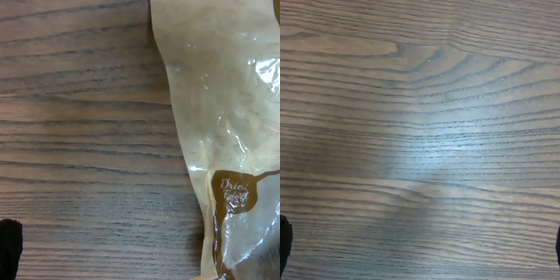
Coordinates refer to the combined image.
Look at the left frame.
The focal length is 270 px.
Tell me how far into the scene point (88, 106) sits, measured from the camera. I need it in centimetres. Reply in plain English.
That's 13 centimetres.
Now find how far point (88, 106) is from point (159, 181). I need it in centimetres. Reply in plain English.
Looks like 5 centimetres.
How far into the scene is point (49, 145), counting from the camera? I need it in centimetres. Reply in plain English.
14 centimetres, roughly.
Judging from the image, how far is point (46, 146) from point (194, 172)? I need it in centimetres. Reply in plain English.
About 7 centimetres.
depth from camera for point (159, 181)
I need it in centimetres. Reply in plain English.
It's roughly 14 centimetres from the lens.
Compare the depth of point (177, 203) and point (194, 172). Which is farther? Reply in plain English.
Point (177, 203) sits farther back.
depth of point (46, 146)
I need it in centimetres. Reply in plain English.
14 centimetres or so.
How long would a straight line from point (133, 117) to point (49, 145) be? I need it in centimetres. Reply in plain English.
Roughly 5 centimetres.
